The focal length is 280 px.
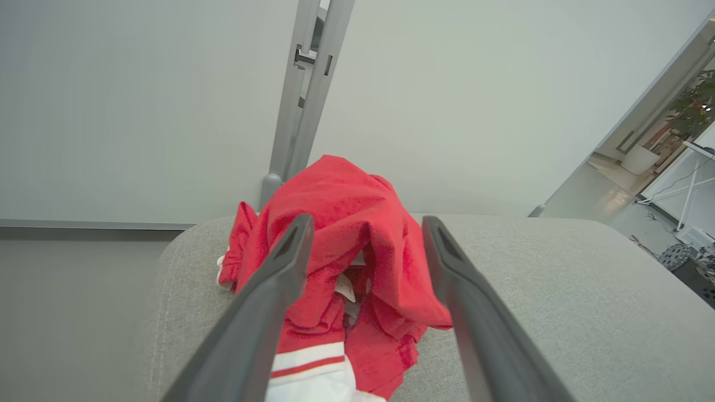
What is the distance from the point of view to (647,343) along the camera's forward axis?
365 millimetres

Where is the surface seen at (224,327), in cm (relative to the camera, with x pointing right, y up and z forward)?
(-3.1, -2.9, 6.3)

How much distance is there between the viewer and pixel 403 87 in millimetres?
561

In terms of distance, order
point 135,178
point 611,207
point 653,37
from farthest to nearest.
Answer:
point 611,207, point 653,37, point 135,178

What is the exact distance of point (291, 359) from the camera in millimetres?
153

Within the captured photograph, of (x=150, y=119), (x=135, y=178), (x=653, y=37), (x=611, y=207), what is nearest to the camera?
(x=150, y=119)

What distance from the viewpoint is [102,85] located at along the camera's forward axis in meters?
0.403

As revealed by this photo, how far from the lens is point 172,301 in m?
0.242

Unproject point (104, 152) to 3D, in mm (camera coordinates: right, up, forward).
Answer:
(-448, 89, 467)

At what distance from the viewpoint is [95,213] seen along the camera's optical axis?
1.764 ft

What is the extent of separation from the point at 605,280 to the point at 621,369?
20.7cm

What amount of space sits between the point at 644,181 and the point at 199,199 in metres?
4.232

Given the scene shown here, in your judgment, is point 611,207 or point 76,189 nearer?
point 76,189

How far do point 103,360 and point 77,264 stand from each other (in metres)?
0.222

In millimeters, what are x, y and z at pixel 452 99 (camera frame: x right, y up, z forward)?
(215, 230, 613)

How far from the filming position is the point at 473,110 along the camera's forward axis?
0.651 meters

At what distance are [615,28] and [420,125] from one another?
0.514m

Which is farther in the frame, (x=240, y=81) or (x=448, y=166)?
(x=448, y=166)

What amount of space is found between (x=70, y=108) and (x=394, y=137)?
0.587 metres

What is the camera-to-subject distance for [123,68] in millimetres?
400

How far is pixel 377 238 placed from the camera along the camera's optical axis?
14.6 centimetres

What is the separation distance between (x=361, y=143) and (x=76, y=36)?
0.496m

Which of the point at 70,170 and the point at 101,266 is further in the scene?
the point at 101,266
